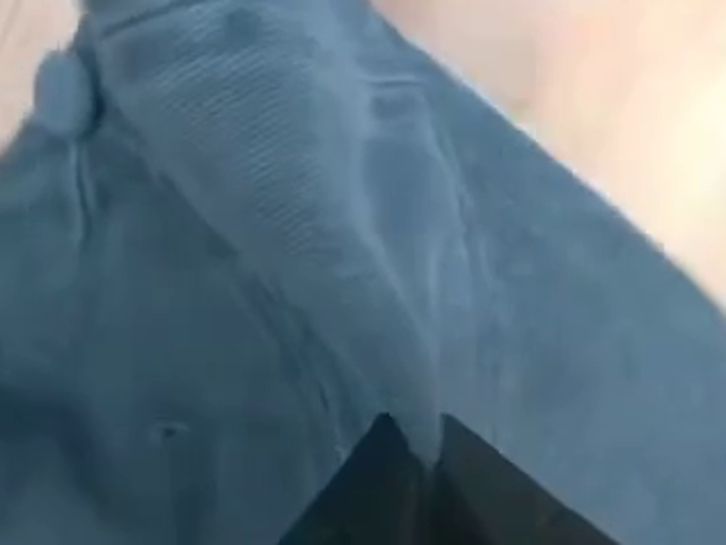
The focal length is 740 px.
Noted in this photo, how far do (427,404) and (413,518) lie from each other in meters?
0.04

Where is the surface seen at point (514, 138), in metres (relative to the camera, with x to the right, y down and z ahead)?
(0.036, -0.032, 0.181)

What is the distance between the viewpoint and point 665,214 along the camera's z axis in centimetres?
18.6

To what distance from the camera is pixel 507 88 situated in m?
0.18

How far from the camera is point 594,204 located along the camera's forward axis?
0.602 ft

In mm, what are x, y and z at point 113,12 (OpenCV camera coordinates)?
(-56, -58, 168)

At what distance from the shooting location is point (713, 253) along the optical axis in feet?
0.61

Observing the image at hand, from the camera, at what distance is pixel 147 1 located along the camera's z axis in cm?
16.6

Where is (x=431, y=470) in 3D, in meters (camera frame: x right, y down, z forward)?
(0.008, 0.023, 0.086)

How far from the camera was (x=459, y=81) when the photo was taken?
18.2 centimetres

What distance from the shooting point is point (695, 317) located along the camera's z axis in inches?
7.33

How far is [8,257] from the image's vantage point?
174 mm

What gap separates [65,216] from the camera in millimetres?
172
